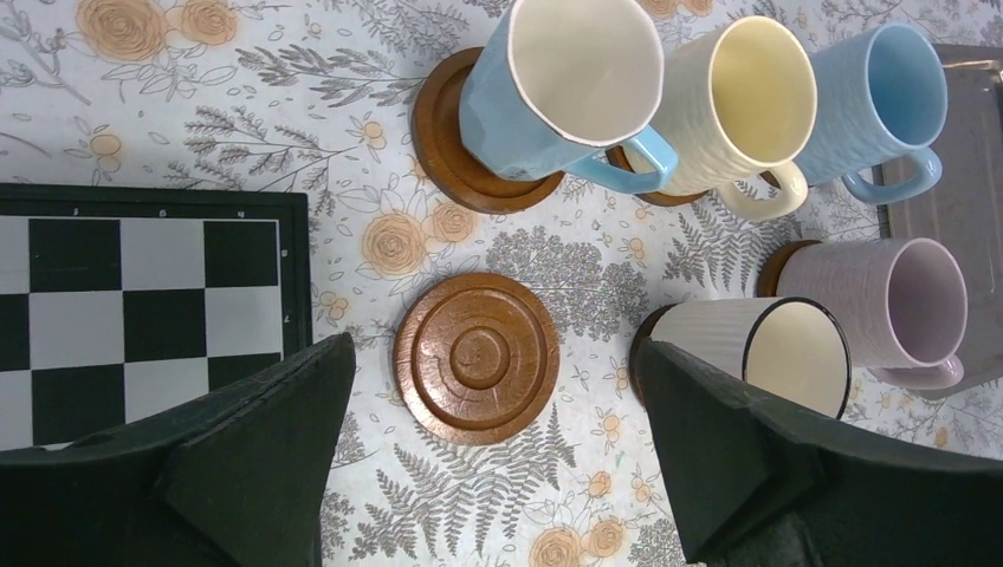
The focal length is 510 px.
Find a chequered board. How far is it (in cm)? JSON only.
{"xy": [151, 312], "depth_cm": 25.0}
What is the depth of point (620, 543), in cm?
36.8
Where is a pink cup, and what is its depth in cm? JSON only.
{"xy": [886, 284], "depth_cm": 33.7}
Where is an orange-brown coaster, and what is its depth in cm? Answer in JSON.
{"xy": [474, 347], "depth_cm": 32.6}
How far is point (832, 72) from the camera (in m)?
0.357
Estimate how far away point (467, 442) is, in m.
0.319
